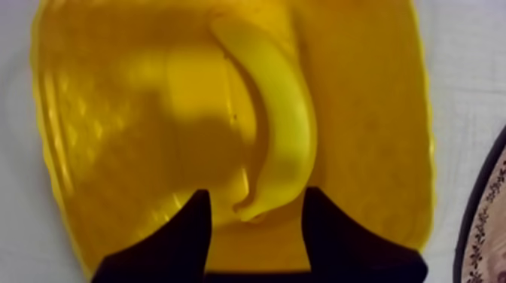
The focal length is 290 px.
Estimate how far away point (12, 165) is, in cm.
24.4
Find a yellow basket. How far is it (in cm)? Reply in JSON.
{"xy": [153, 125], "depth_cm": 21.7}
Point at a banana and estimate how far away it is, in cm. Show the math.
Location: (272, 69)
Opposite edges: (255, 25), (282, 205)
Size in pixels = √((282 − 255)² + (205 − 25)²) = 182 px
Physical size ≈ 14.4 cm
Distance from the camera = focal length × physical size ÷ size in pixels = 290 × 14.4 ÷ 182 = 22.9 cm
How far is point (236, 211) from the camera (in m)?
0.244
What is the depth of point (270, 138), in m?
0.222
